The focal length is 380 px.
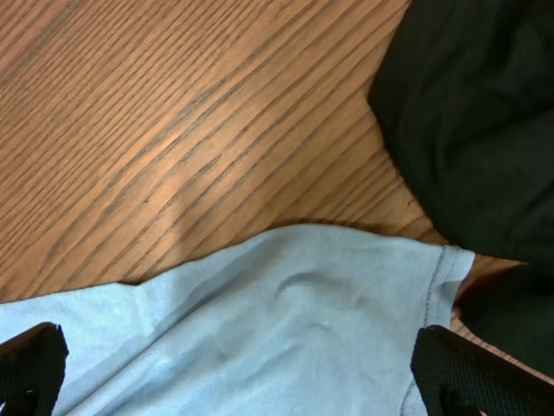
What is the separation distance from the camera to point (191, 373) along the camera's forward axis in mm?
222

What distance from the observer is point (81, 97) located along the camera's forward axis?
20.0 centimetres

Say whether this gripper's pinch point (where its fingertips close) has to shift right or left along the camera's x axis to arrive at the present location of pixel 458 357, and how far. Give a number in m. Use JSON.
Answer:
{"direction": "right", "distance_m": 0.047}

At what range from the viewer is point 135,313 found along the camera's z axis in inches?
8.46

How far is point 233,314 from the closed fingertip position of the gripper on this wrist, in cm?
12.5

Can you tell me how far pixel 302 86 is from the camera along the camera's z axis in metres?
0.206

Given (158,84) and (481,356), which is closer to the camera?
(481,356)

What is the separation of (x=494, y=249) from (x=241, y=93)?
162mm

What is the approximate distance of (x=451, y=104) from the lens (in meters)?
0.203

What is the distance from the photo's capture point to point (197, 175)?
0.685 ft

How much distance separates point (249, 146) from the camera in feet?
0.684

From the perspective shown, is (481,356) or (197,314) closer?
(481,356)

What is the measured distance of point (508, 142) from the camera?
7.50 inches

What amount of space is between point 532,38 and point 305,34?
0.110 meters

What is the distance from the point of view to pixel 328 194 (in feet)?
0.703

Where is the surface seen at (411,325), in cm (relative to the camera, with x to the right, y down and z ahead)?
(7.7, 6.8, 22.6)

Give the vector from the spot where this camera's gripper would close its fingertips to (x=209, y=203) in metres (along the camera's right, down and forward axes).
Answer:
(-0.029, -0.037, 0.117)

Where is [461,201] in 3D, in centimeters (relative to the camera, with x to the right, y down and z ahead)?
(9.3, -0.3, 20.1)

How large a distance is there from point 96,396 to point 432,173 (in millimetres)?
235

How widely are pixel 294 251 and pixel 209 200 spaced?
56 mm

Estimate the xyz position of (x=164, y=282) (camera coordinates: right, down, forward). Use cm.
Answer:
(-6.5, 4.3, 21.1)

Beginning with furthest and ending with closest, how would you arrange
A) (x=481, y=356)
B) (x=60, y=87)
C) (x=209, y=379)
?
(x=209, y=379) > (x=60, y=87) > (x=481, y=356)

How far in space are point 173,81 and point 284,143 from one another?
7.0cm

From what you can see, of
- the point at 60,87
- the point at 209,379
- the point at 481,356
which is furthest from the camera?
the point at 209,379

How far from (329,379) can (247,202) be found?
0.383 ft

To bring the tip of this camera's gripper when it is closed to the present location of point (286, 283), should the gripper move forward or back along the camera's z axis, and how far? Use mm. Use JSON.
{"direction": "forward", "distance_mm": 123}

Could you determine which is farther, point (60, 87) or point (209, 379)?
point (209, 379)
